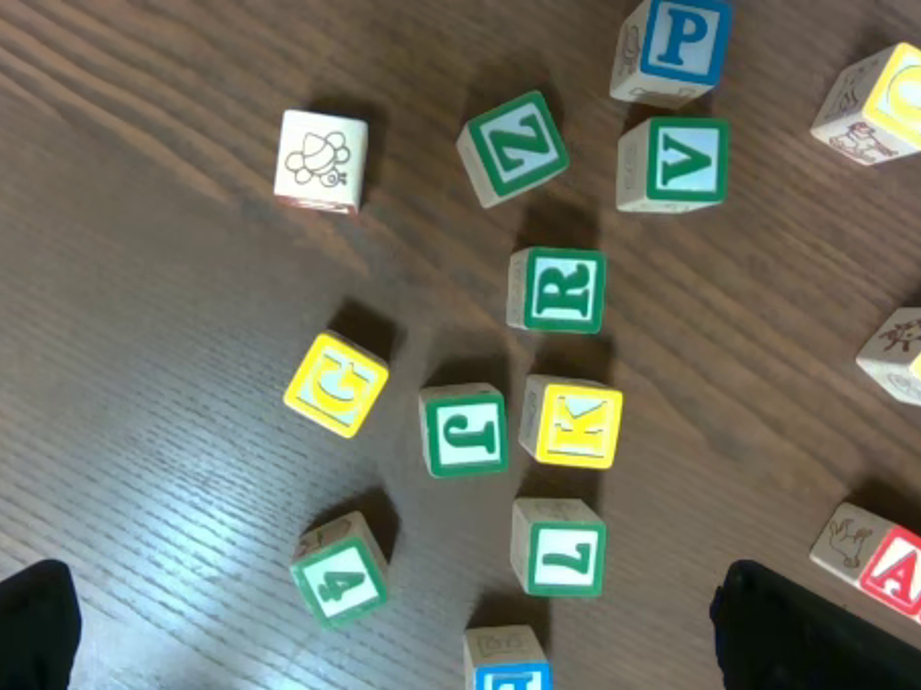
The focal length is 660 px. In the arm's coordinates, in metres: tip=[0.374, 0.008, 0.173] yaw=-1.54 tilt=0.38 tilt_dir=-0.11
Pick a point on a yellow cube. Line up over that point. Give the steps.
Yellow cube: pixel (338, 383)
Where the gripper would land: (365, 425)
Error right in the image ≈ -0.010 m
Error up in the image ≈ 0.016 m
Image right, in the arm's axes = (cos(yaw), sin(yaw)) = (cos(-1.54), sin(-1.54)) = (0.031, -1.000)
Image up, in the arm's axes = (-sin(yaw), cos(yaw)) = (1.000, 0.031)
Move = error right × image right + error up × image up = -0.010 × (0.031, -1.000) + 0.016 × (1.000, 0.031) = (0.016, 0.010) m
Goal = tip + move = (0.374, 0.008) + (0.016, 0.010) = (0.390, 0.018) m
Distance to move = √(0.016² + 0.010²) = 0.019 m
Already lined up (within 0.02 m)? 0.019 < 0.02, so yes
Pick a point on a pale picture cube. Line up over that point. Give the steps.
Pale picture cube: pixel (320, 141)
Where the gripper would land: (365, 425)
Error right in the image ≈ -0.017 m
Error up in the image ≈ 0.104 m
Image right, in the arm's axes = (cos(yaw), sin(yaw)) = (cos(-1.54), sin(-1.54)) = (0.031, -1.000)
Image up, in the arm's axes = (-sin(yaw), cos(yaw)) = (1.000, 0.031)
Move = error right × image right + error up × image up = -0.017 × (0.031, -1.000) + 0.104 × (1.000, 0.031) = (0.103, 0.020) m
Goal = tip + move = (0.374, 0.008) + (0.103, 0.020) = (0.477, 0.028) m
Distance to move = √(0.103² + 0.020²) = 0.105 m
Already lined up (within 0.02 m)? 0.105 ≥ 0.02, so no
